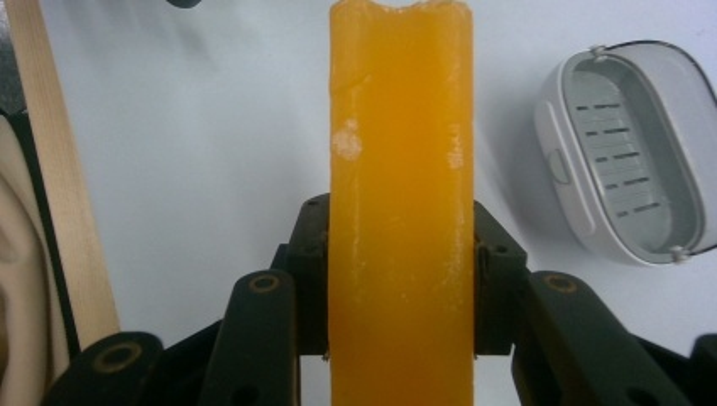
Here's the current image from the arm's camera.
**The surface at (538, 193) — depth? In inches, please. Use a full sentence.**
The z-distance from the camera to the surface at (538, 193) is 10 inches.

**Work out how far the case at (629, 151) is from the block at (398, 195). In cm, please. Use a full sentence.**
Measured in 3D, the distance from the case at (629, 151) to the block at (398, 195) is 22 centimeters.

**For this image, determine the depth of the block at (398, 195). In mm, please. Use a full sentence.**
The distance between the lens and the block at (398, 195) is 77 millimeters.

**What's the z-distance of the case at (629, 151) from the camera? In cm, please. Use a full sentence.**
The case at (629, 151) lies at roughly 22 centimeters from the camera.

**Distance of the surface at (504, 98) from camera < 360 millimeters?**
Yes.

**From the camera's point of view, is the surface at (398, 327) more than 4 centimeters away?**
Yes.

